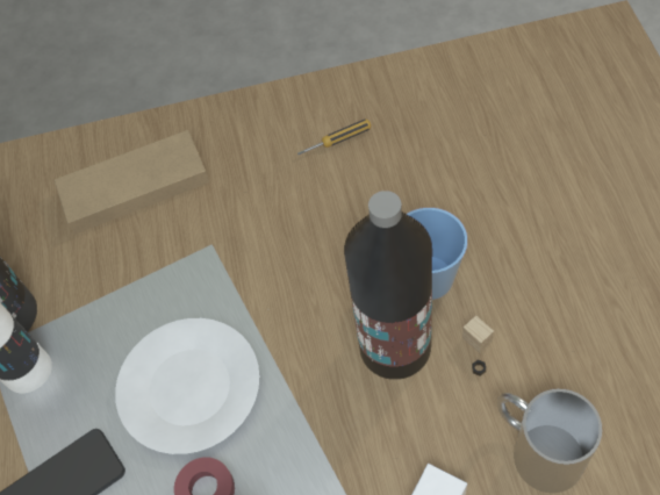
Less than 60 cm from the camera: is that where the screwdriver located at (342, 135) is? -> Nope
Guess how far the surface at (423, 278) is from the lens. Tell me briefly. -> Close to 84.2 cm.
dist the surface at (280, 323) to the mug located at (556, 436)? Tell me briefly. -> Roughly 35.8 cm.
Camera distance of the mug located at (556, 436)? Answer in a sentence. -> It's about 96.5 cm away.
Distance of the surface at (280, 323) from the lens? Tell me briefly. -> Approximately 107.8 cm.
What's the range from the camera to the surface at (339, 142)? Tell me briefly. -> About 120.6 cm.
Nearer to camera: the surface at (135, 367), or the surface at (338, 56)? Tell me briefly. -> Closer: the surface at (135, 367)
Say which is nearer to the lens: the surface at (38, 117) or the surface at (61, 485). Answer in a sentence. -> The closer one is the surface at (61, 485).
